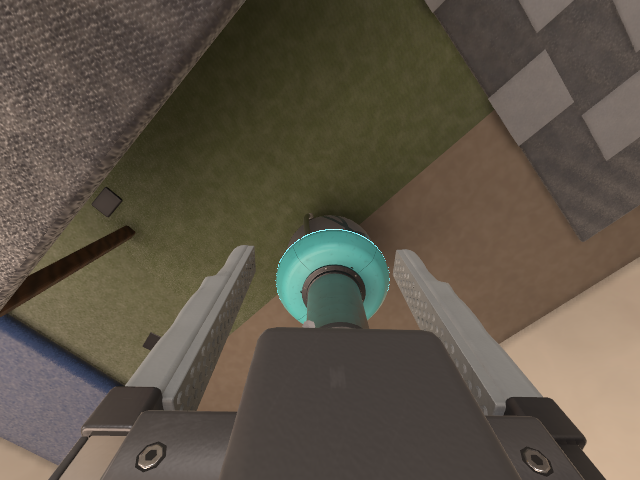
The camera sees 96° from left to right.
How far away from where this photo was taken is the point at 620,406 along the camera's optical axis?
996 millimetres

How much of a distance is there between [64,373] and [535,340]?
2263 millimetres

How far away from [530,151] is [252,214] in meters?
1.106

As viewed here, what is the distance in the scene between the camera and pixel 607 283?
4.258 feet

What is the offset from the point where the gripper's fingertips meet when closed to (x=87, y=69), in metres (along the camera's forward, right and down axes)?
(0.205, -0.305, -0.234)

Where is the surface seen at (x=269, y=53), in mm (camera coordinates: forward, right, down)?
(978, -172, -635)

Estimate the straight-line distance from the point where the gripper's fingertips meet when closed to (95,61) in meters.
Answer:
0.430

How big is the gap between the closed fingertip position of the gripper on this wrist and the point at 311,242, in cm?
67.6

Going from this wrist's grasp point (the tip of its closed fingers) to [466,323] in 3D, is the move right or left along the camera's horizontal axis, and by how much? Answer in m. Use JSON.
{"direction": "right", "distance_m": 0.049}

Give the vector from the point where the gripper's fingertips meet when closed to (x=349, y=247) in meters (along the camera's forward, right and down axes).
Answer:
(0.660, 0.082, 0.010)

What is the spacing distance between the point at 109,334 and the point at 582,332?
2.166 metres

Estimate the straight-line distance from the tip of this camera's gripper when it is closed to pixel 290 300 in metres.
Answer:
0.744

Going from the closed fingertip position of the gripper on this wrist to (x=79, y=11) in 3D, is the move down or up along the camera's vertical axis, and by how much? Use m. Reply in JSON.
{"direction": "up", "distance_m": 0.291}

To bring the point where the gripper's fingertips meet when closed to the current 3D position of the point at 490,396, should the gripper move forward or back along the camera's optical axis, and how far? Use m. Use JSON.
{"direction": "back", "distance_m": 0.093}

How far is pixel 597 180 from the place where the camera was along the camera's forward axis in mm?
1132

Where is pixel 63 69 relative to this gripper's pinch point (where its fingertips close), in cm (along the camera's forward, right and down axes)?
(20.5, -33.7, -23.4)

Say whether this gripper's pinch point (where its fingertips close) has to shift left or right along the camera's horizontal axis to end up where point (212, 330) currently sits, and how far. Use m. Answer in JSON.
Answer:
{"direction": "left", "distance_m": 0.040}

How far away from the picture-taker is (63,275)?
86.7 centimetres

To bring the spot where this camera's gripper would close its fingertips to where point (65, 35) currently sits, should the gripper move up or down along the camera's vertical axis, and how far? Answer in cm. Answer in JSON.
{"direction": "up", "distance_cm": 26.8}

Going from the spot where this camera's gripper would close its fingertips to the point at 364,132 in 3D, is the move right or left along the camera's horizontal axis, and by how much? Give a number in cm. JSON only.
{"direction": "right", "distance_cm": 16.3}
